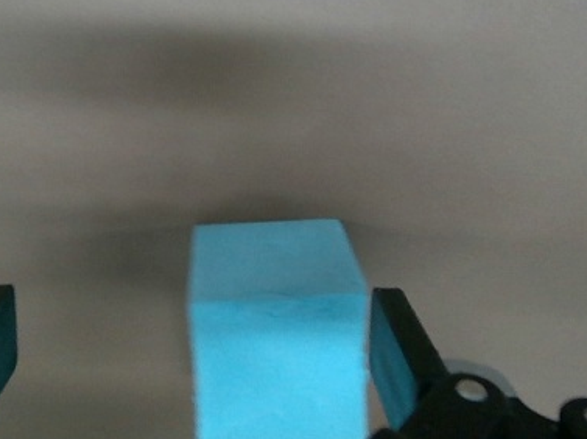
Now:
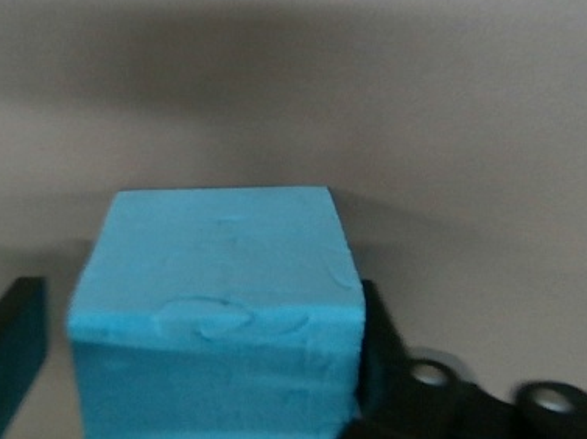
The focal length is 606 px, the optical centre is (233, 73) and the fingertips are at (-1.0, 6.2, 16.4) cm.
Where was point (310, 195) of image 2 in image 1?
[328, 225]
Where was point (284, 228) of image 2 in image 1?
[313, 247]
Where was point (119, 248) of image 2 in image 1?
[209, 262]
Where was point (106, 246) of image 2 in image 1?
[201, 261]
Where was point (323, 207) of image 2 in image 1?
[337, 233]
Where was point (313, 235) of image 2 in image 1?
[333, 252]
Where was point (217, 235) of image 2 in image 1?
[269, 253]
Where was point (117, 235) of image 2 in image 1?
[206, 254]
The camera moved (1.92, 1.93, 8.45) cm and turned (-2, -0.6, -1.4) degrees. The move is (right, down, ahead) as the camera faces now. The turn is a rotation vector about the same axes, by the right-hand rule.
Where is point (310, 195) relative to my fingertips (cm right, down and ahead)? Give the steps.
Same point in image 1: (328, 225)
Lens distortion: small
Without the rotation = (328, 225) rotated by (2, 0.6, 1.4) degrees = (330, 205)
Parallax in x = 330 - 310 = 20 px
Pixels from centre = 330 - 233 = 97 px
Depth = (focal length × move right - pixels from centre × move ahead) / parallax = (606 × 1.92 - 97 × 8.45) / 20 = (1163.52 - 819.65) / 20 = 343.87 / 20 = 17.2 cm
Right of the camera = (x - centre x) × depth / focal length = (310 - 233) × 17.2 / 606 = 2.2 cm
Down from the camera = (y - centre y) × depth / focal length = (195 - 73) × 17.2 / 606 = 3.5 cm
From the fingertips = (right, down, depth) - fingertips = (2.2, 3.5, 17.2) - (-1.0, 6.2, 16.4) = (3.2, -2.7, 0.8) cm
Between the fingers? no
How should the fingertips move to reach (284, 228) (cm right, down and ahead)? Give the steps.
Same point in image 1: (313, 247)
Lens distortion: small
Without the rotation = (313, 247) rotated by (2, 0.6, 1.4) degrees = (315, 227)
Parallax in x = 315 - 284 = 31 px
Pixels from centre = 315 - 233 = 82 px
Depth = (focal length × move right - pixels from centre × move ahead) / parallax = (606 × 1.92 - 82 × 8.45) / 31 = (1163.52 - 692.9) / 31 = 470.62 / 31 = 15.2 cm
Right of the camera = (x - centre x) × depth / focal length = (284 - 233) × 15.2 / 606 = 1.3 cm
Down from the camera = (y - centre y) × depth / focal length = (228 - 73) × 15.2 / 606 = 3.9 cm
From the fingertips = (right, down, depth) - fingertips = (1.3, 3.9, 15.2) - (-1.0, 6.2, 16.4) = (2.3, -2.3, -1.2) cm
Between the fingers? no
